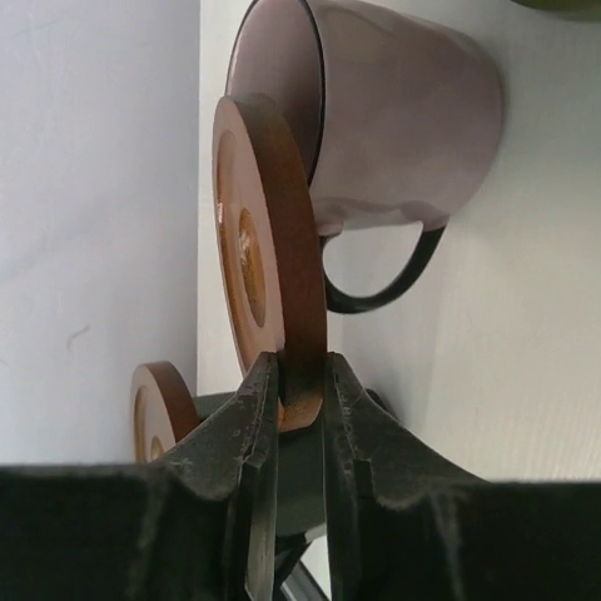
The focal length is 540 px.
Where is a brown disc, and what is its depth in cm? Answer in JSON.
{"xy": [267, 228], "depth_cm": 13.2}
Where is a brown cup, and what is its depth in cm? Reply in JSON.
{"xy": [381, 82], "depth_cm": 17.1}
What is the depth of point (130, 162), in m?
0.573
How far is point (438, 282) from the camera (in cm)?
25.1
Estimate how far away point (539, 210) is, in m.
0.201
